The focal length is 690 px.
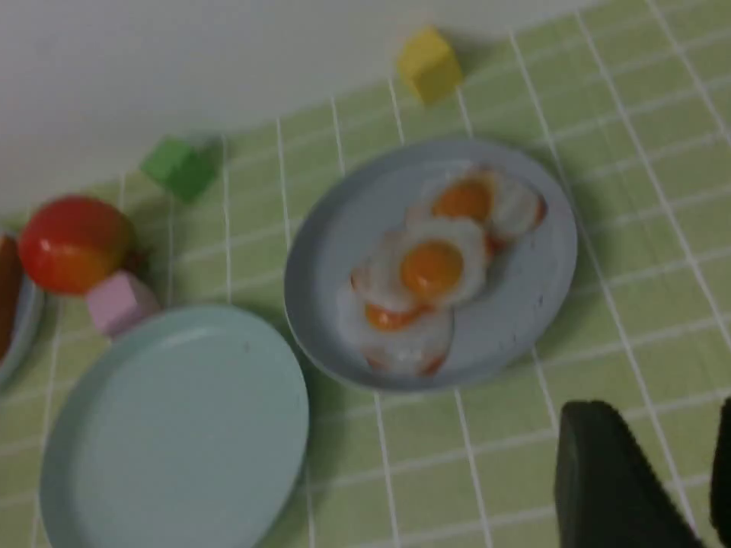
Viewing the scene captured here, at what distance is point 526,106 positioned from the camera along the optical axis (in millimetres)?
472

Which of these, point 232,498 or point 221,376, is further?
point 221,376

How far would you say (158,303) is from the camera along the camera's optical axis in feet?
1.618

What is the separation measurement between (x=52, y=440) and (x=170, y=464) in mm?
86

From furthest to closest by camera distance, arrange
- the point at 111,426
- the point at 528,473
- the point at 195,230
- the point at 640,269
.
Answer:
the point at 195,230 > the point at 111,426 > the point at 640,269 > the point at 528,473

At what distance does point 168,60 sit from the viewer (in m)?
0.506

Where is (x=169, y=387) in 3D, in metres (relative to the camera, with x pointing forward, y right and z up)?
(0.462, -0.130, -0.075)

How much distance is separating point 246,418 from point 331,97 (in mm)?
262

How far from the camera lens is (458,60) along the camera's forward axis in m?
0.518

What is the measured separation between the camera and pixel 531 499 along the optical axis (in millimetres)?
346

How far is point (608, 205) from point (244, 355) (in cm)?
24.8

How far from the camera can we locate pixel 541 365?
37.8 centimetres

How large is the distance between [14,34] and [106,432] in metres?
0.275

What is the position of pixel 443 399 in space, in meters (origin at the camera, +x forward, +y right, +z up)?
(0.390, 0.044, -0.072)

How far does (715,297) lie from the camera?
1.186 feet

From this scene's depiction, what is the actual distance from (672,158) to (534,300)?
122 millimetres

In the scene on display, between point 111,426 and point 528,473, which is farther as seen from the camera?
point 111,426

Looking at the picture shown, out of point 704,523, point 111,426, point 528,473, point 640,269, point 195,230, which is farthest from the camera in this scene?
point 195,230

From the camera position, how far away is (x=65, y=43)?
0.488m

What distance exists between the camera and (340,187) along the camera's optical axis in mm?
475

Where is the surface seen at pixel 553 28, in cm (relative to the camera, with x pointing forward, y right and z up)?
(49.9, 13.5, 17.7)

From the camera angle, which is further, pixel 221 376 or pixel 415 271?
pixel 221 376

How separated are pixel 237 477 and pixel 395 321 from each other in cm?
13.2
